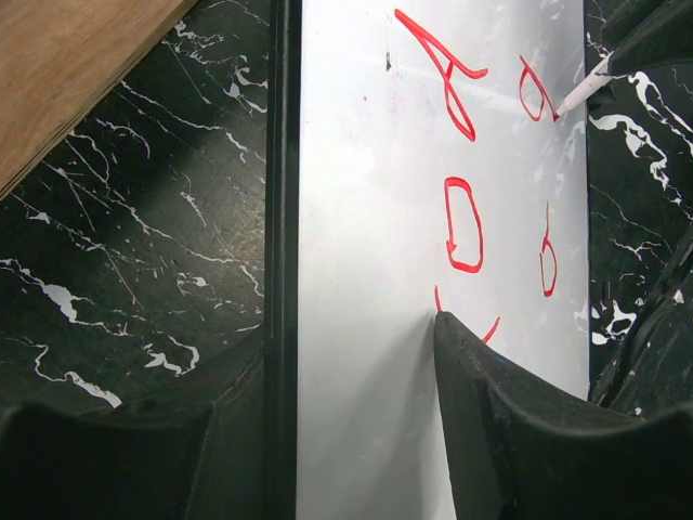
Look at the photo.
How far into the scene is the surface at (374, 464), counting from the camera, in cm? 11.8 cm.
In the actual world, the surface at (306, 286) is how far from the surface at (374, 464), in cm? 5.1 cm.
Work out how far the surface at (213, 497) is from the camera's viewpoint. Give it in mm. 67 mm.
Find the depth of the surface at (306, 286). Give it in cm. 10.3 cm.
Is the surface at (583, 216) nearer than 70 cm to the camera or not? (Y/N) Y.
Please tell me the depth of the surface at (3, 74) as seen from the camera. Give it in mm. 293 mm.
